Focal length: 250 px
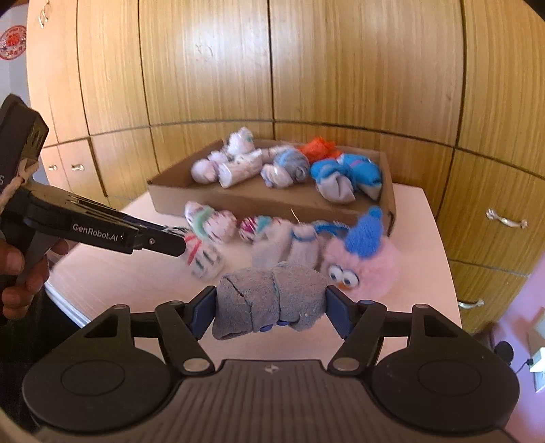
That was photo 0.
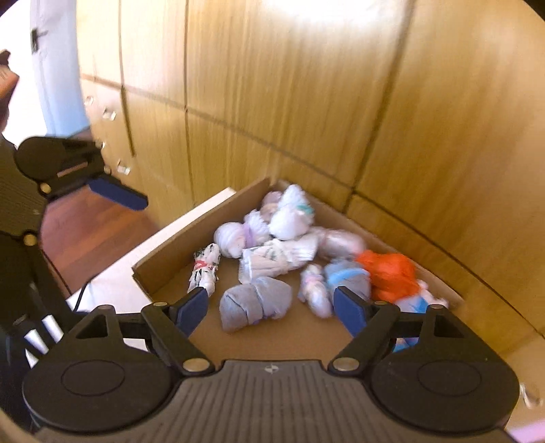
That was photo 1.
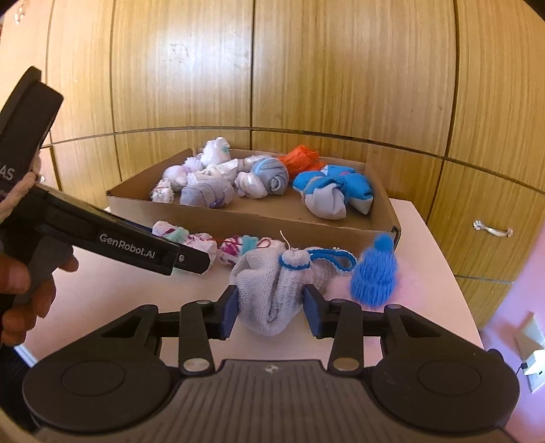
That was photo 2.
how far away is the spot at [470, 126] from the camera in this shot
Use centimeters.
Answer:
26.0 cm
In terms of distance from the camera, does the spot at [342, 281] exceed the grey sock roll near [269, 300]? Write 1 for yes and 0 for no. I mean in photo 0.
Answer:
1
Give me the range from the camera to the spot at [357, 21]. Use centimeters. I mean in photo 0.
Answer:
25.5 cm
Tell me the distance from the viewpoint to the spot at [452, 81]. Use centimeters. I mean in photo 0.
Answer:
24.3 cm
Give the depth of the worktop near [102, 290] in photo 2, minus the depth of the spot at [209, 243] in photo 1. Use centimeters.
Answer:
-11.2 cm
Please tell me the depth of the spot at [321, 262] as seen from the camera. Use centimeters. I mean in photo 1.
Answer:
27.2 cm
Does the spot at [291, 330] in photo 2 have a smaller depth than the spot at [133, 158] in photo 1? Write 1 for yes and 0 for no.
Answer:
1
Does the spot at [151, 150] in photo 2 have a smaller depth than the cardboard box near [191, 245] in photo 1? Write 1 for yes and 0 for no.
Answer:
0
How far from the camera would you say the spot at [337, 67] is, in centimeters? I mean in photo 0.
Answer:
31.4 cm
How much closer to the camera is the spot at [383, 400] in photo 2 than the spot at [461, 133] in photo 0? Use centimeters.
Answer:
23.5 cm
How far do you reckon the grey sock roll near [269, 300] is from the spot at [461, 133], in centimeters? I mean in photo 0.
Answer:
37.0 cm
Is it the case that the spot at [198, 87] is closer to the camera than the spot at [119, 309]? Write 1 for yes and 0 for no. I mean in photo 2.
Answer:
0
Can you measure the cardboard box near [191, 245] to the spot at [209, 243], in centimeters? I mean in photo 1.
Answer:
2.4 cm
